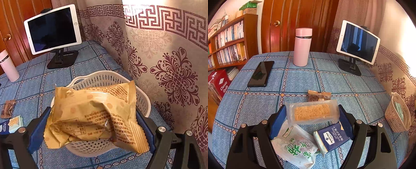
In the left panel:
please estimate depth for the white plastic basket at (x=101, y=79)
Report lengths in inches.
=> Around 10.4 in.
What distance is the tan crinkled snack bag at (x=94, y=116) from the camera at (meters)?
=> 0.082 m or so.
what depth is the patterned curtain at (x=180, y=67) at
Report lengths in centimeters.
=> It's roughly 17.6 cm from the lens.
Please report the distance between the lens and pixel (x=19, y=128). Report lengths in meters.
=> It's 0.060 m away.
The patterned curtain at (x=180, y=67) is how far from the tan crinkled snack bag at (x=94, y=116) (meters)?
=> Somewhere around 0.197 m.
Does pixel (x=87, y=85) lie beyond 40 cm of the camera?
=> No
